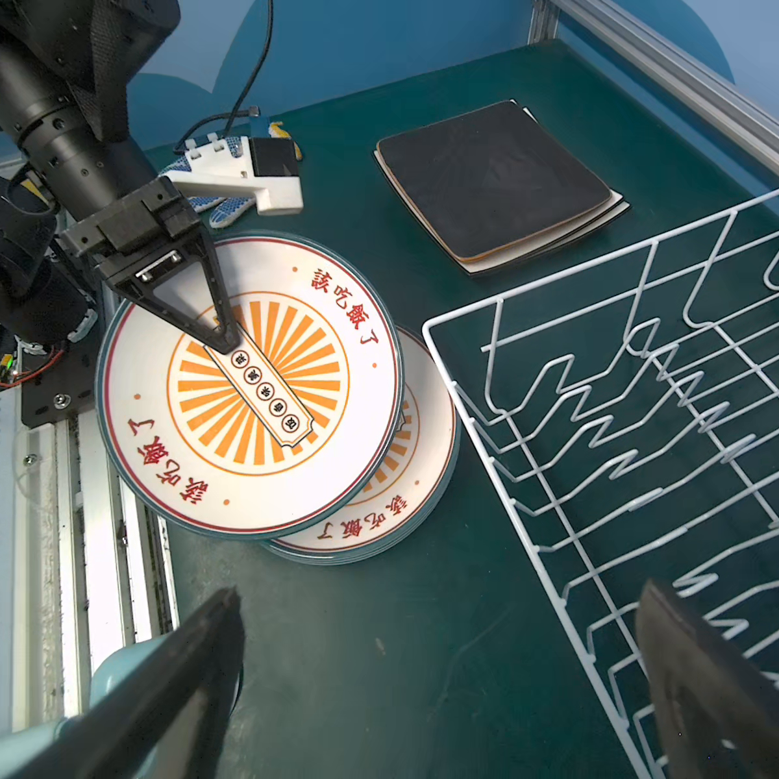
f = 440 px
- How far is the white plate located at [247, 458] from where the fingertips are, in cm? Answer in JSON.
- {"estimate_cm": 22.8}
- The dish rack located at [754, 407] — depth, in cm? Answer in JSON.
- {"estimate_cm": 38.3}
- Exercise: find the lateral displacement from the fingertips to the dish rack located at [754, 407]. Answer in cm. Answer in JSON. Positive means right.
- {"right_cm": 28.8}
